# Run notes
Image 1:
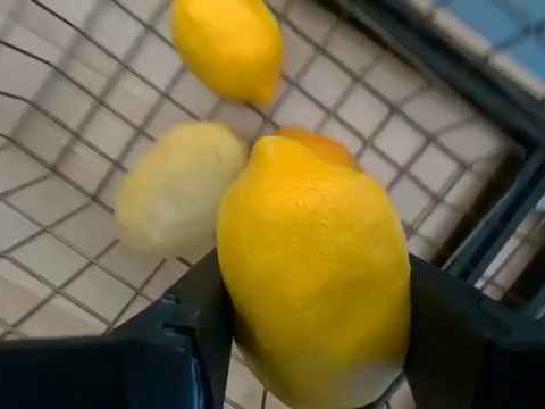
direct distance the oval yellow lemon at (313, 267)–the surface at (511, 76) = 7 inches
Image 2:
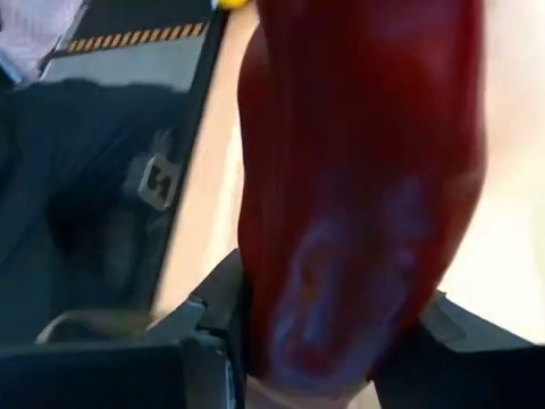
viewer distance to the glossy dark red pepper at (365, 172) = 2 inches
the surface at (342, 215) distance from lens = 2 inches
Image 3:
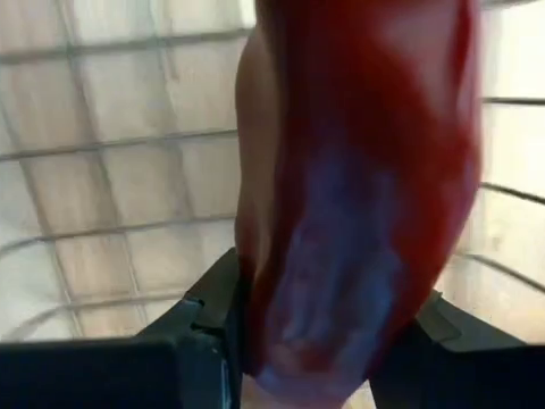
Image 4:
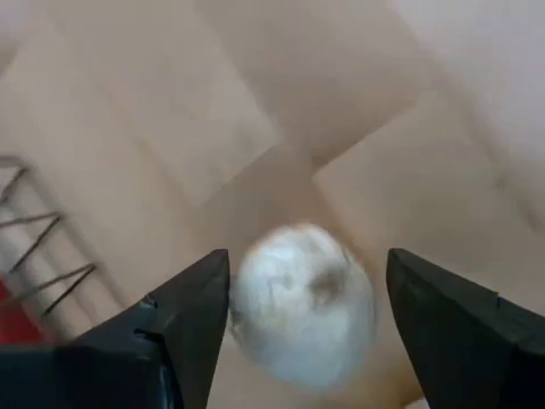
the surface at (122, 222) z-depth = 6 inches
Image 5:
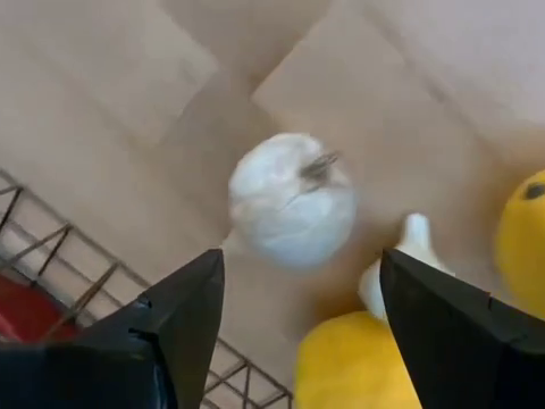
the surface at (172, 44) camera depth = 5 inches
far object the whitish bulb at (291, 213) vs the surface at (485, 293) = The whitish bulb at (291, 213)
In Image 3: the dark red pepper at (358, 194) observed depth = 2 inches
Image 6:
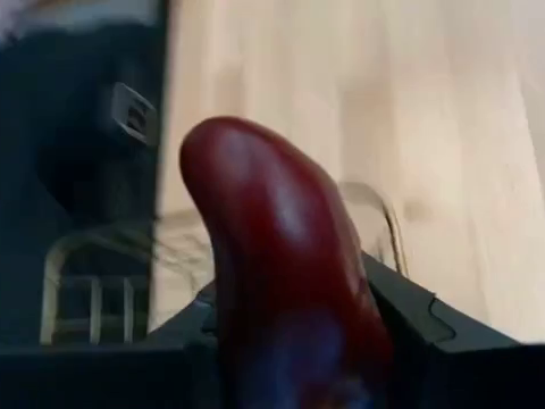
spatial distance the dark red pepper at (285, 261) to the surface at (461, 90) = 12 inches
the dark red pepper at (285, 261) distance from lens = 2 inches
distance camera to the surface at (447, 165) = 11 inches
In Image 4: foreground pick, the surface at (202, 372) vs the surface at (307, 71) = The surface at (202, 372)
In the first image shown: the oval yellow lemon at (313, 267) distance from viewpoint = 3 inches
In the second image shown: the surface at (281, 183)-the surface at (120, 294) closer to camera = The surface at (281, 183)
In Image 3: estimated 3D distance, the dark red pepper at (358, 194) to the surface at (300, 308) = 1 inch
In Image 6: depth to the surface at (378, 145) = 12 inches
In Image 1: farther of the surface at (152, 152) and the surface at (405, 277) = The surface at (152, 152)
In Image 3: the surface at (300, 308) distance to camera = 3 inches
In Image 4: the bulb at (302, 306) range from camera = 4 inches
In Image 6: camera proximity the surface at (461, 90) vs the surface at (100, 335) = The surface at (461, 90)
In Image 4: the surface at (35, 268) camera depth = 7 inches
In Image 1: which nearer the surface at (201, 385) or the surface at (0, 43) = The surface at (201, 385)
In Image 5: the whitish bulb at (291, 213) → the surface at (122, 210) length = 4 inches
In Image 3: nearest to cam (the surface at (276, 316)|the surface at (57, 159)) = The surface at (276, 316)
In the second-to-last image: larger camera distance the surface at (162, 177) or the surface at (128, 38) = The surface at (162, 177)
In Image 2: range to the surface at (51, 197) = 19 inches
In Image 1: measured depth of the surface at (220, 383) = 3 inches
